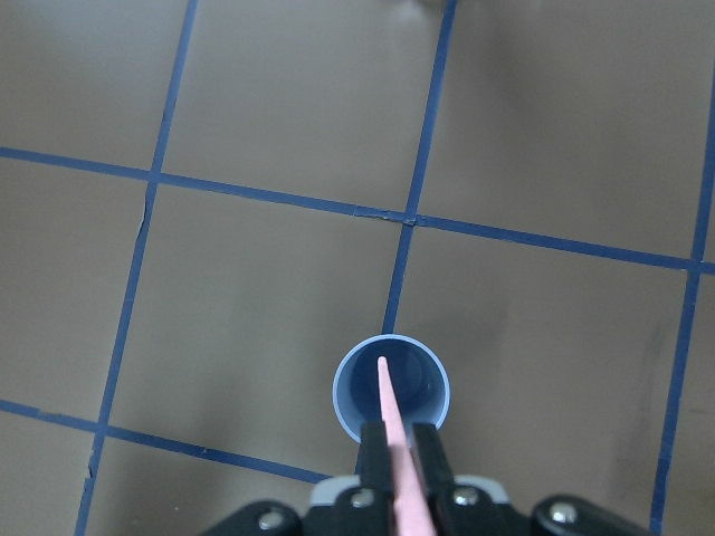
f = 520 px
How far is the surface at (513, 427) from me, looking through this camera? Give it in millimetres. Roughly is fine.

439

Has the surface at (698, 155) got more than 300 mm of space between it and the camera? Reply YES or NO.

YES

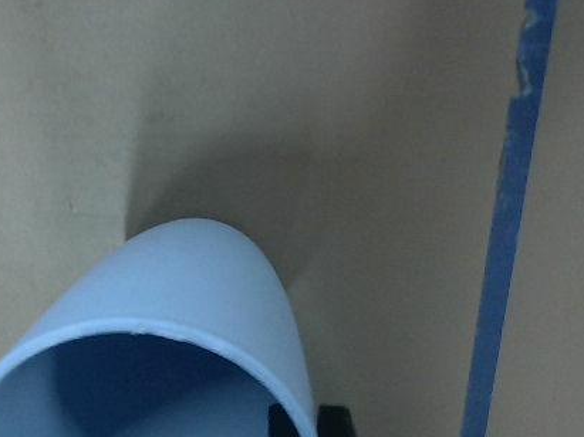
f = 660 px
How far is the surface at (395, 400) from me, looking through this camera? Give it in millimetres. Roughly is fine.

267

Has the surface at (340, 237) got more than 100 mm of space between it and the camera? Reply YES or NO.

YES

